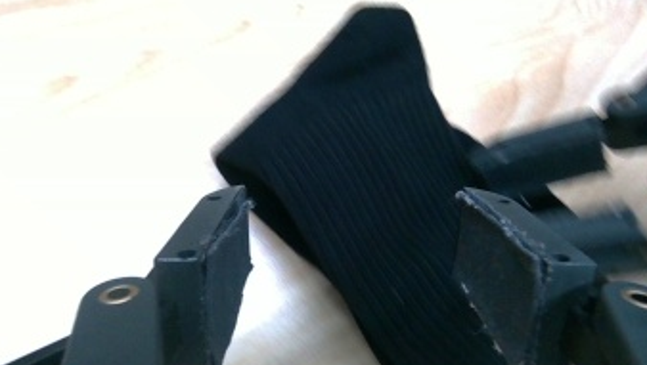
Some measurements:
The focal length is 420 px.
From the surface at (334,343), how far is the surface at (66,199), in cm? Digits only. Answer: 10.4
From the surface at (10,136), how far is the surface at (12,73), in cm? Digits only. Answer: 3.4
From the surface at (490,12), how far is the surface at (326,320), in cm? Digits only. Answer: 20.9
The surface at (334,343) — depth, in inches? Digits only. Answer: 5.1
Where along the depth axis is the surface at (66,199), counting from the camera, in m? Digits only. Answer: 0.142
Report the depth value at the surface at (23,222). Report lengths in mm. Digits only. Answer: 135
